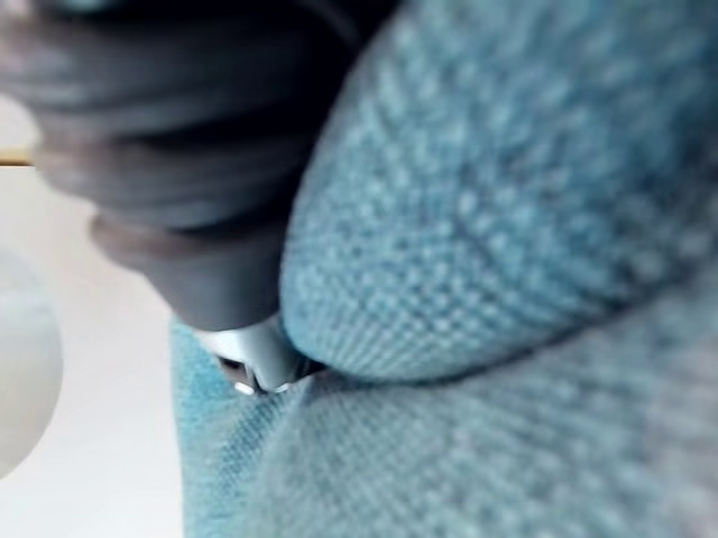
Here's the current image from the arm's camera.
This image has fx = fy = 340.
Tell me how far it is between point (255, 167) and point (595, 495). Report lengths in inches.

2.8 in

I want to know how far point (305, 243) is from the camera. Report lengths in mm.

69 mm

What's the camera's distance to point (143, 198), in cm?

6.4 cm

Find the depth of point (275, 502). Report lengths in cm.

8.5 cm

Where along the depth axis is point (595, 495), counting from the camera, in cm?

4.1 cm

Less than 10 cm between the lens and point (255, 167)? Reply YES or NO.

YES

